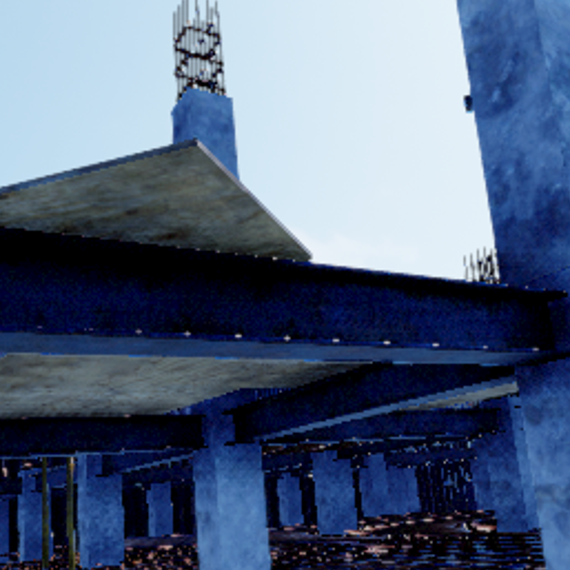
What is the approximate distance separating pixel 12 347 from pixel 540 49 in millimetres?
3614

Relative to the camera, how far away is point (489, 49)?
16.0ft

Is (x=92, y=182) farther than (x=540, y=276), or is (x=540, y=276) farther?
(x=540, y=276)

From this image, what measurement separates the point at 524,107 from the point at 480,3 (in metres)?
0.92

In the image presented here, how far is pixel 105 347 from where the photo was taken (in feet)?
9.15

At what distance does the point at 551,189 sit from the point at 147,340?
278cm

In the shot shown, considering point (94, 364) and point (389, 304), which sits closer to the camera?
point (389, 304)

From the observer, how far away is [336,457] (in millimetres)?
14694

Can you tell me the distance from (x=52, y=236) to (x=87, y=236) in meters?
0.13

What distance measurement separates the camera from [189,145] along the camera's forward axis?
2.12m

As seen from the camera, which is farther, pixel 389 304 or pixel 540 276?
pixel 540 276

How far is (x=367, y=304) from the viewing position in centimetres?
351

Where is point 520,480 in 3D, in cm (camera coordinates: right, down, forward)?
(353, 296, 1034)

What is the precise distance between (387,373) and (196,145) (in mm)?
4127

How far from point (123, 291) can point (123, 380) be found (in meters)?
2.92

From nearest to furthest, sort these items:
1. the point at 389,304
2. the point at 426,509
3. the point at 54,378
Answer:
the point at 389,304 < the point at 54,378 < the point at 426,509

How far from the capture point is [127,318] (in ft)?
9.33

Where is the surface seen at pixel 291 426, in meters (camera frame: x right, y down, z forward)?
(0.07, 1.41, 6.83)

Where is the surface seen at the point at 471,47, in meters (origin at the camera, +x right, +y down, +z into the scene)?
(1.30, -1.62, 5.03)

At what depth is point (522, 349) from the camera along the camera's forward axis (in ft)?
12.4

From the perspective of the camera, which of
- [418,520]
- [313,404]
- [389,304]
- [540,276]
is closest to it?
[389,304]

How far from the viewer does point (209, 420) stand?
8.11 m

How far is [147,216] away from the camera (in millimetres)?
2566
